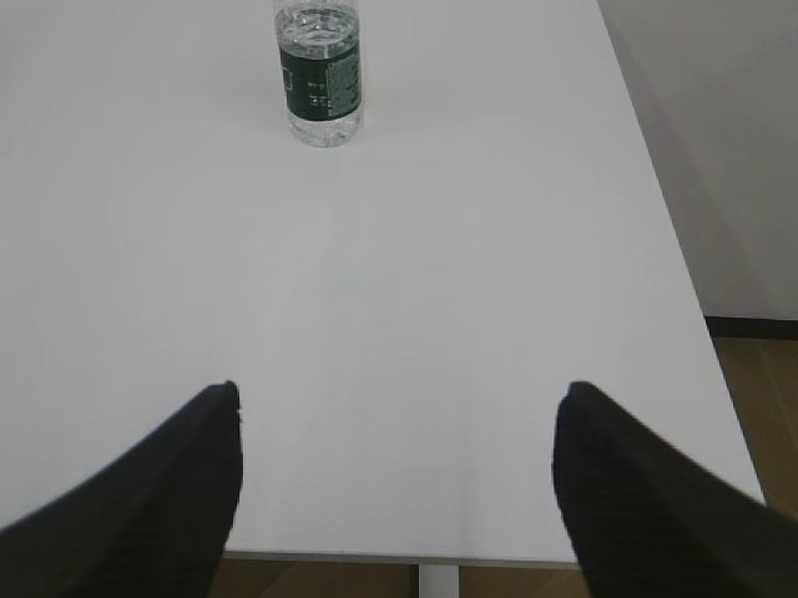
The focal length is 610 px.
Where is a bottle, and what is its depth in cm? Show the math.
Pixel: (322, 69)
Edge pixels: (282, 75), (360, 71)
Size in the image = √((360 - 282)² + (75 - 71)²) = 78 px
Real size ≈ 5.7 cm
Depth = focal length · real size / size in the image = 610 · 5.7 / 78 = 44.6 cm
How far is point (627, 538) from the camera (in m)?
0.088
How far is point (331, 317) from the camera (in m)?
0.387
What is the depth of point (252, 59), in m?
0.557
